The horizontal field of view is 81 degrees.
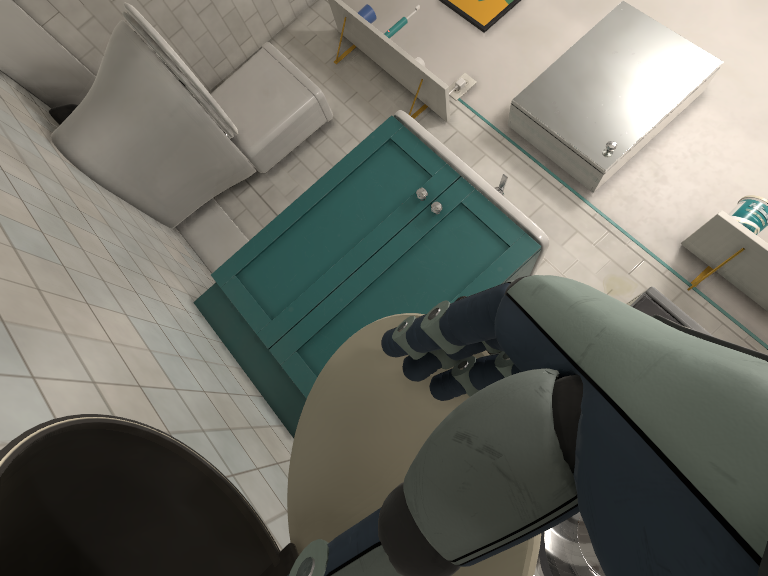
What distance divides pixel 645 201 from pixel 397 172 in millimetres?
929

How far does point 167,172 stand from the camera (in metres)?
1.572

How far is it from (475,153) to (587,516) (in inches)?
70.77

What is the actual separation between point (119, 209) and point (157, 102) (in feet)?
1.165

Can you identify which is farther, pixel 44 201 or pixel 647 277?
pixel 647 277

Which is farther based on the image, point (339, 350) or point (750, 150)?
point (750, 150)

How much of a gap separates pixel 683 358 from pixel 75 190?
1.488m

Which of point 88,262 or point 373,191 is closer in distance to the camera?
point 88,262

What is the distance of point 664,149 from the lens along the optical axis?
1.627 meters

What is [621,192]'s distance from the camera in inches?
63.52

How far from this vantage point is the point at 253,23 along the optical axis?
1968mm

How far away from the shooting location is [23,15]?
1417 mm

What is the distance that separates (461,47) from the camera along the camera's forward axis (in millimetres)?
1893

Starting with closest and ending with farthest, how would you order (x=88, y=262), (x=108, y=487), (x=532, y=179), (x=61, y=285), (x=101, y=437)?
1. (x=101, y=437)
2. (x=108, y=487)
3. (x=61, y=285)
4. (x=88, y=262)
5. (x=532, y=179)

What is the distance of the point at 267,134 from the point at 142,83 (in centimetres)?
47.2

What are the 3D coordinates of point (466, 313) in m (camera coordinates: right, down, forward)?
(0.025, 0.008, 0.137)

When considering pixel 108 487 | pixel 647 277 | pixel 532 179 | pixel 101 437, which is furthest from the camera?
pixel 532 179

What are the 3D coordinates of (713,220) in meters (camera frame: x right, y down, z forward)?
(0.971, -0.199, 1.334)

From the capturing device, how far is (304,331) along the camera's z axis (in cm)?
120.7

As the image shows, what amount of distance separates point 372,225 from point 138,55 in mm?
824

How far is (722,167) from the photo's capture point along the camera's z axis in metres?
1.575

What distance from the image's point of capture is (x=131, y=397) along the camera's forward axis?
0.725 m

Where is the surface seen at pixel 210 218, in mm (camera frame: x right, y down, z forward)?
(-714, -286, 1863)
